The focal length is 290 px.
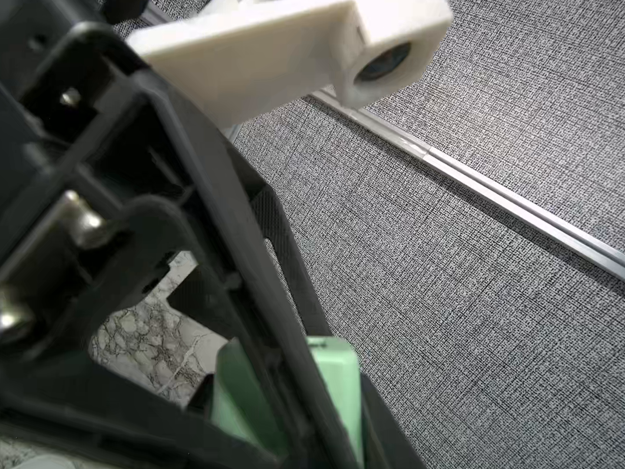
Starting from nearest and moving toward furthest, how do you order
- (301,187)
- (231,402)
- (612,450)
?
(231,402) < (612,450) < (301,187)

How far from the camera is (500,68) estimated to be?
568 millimetres

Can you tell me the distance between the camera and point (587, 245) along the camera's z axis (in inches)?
18.69

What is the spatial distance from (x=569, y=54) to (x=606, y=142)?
0.155 m

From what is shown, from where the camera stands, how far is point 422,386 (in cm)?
61.0

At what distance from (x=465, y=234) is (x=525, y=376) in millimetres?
246

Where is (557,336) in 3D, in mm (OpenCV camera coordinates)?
(404, 157, 518)

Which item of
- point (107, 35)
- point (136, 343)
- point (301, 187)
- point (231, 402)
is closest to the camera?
point (107, 35)

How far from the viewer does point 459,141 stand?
0.586 m

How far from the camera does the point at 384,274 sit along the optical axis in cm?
65.2

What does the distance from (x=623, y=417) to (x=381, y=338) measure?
1.186 feet

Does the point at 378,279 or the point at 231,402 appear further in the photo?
the point at 378,279

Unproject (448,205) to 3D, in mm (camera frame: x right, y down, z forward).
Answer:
(270, -54, 603)

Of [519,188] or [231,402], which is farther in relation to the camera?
[519,188]

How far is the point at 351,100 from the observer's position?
93 millimetres

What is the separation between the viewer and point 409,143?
61.3 centimetres

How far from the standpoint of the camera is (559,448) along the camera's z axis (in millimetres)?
518

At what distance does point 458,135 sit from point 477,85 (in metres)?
0.094

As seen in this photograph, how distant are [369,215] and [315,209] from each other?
132 millimetres

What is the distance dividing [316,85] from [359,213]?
0.589 meters

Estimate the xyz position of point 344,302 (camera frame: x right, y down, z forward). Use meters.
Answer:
(0.071, 0.145, 0.681)

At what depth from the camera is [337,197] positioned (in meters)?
0.704

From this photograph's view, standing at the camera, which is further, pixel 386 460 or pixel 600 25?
pixel 600 25
